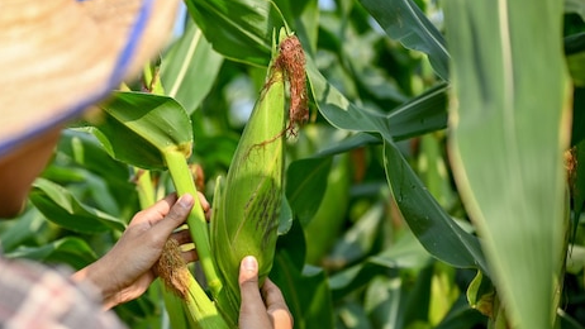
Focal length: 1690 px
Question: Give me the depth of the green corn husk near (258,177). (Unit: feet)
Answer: 5.2 ft

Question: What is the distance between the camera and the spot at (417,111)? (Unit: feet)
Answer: 5.9 ft

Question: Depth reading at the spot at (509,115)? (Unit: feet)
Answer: 4.0 ft

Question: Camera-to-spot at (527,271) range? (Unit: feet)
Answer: 3.8 ft

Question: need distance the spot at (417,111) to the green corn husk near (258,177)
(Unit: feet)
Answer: 1.0 ft

